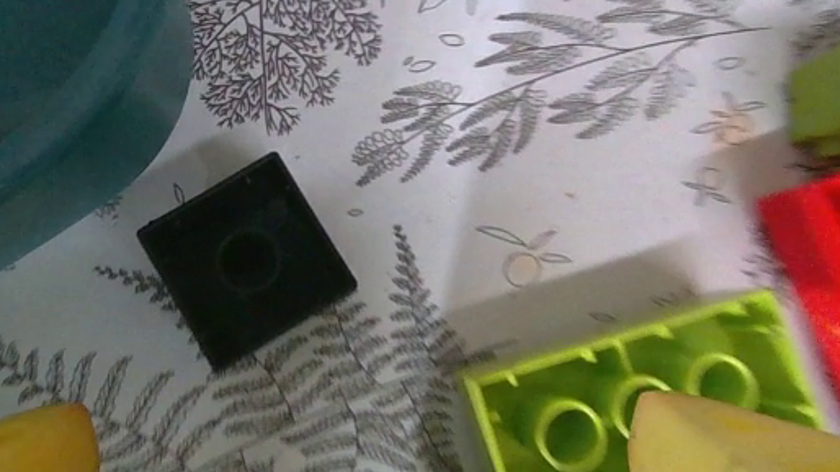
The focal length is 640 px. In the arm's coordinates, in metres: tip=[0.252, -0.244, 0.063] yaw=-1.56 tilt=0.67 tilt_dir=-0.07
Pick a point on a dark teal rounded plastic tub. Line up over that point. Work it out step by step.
Dark teal rounded plastic tub: pixel (69, 82)
Spot straight below the gripper: (347, 400)
Offset right in the image ≈ -0.040 m
Offset up in the image ≈ 0.046 m
Image right, in the arm's axes = (cos(yaw), sin(yaw)) = (cos(-1.56), sin(-1.56)) = (0.011, -1.000)
Image up, in the arm's axes = (-sin(yaw), cos(yaw)) = (1.000, 0.011)
Move = offset right × image right + offset up × image up = -0.040 × (0.011, -1.000) + 0.046 × (1.000, 0.011) = (0.046, 0.041) m
Target = tip + move = (0.252, -0.244) + (0.046, 0.041) = (0.298, -0.203) m
Distance to move = √(0.046² + 0.041²) = 0.062 m
Already lined up (within 0.02 m)? 0.062 ≥ 0.02, so no
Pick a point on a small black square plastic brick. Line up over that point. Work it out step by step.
Small black square plastic brick: pixel (244, 258)
Spot straight below the gripper: (347, 400)
Offset right in the image ≈ -0.021 m
Offset up in the image ≈ 0.028 m
Image right, in the arm's axes = (cos(yaw), sin(yaw)) = (cos(-1.56), sin(-1.56)) = (0.011, -1.000)
Image up, in the arm's axes = (-sin(yaw), cos(yaw)) = (1.000, 0.011)
Move = offset right × image right + offset up × image up = -0.021 × (0.011, -1.000) + 0.028 × (1.000, 0.011) = (0.028, 0.021) m
Target = tip + move = (0.252, -0.244) + (0.028, 0.021) = (0.280, -0.223) m
Distance to move = √(0.028² + 0.021²) = 0.035 m
Already lined up (within 0.02 m)? 0.035 ≥ 0.02, so no
